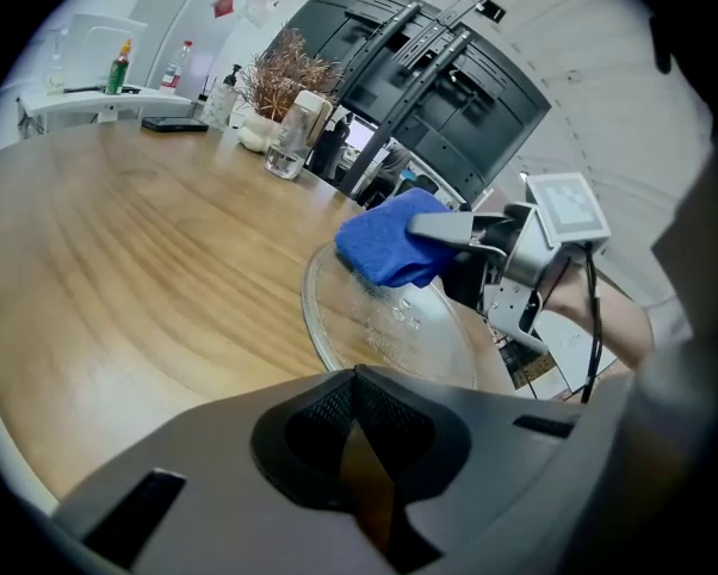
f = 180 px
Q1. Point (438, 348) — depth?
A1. It's 199 millimetres away.

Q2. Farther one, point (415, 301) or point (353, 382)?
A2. The farther one is point (415, 301).

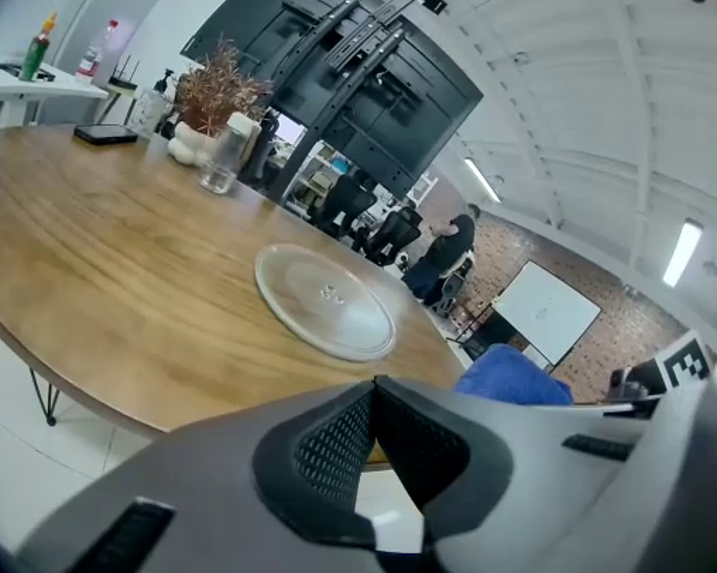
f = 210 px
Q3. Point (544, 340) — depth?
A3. It's 2023 millimetres away.

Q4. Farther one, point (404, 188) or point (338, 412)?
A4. The farther one is point (404, 188).

